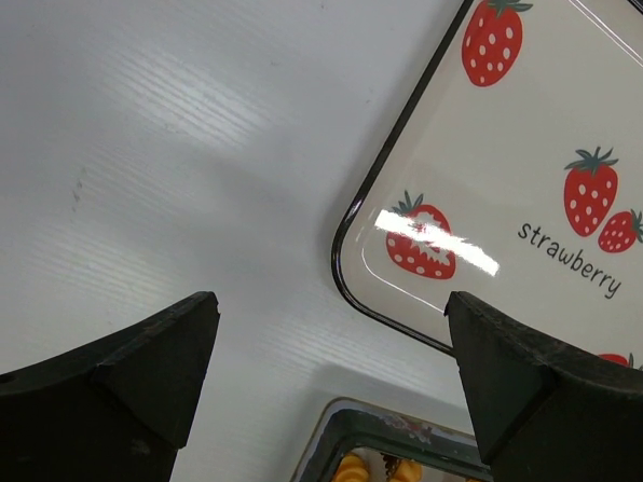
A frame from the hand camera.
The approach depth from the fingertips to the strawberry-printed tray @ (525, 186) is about 5.6in.
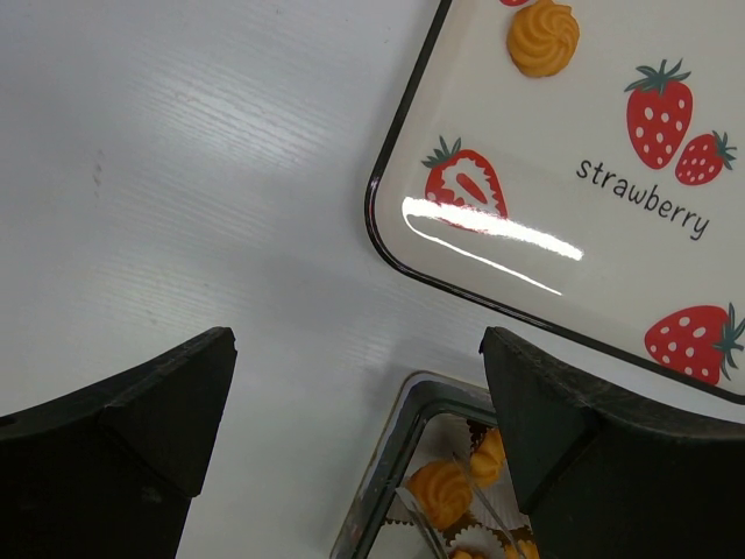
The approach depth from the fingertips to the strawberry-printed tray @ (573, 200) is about 5.7in.
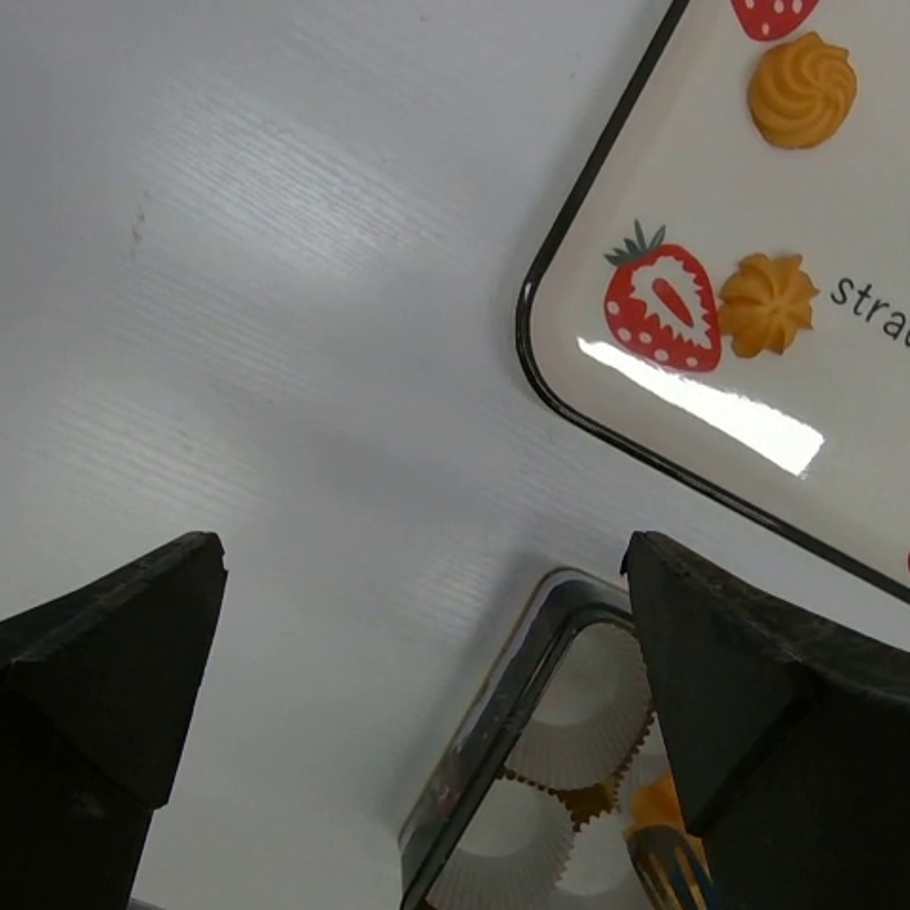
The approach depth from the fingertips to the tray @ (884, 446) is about 5.3in.
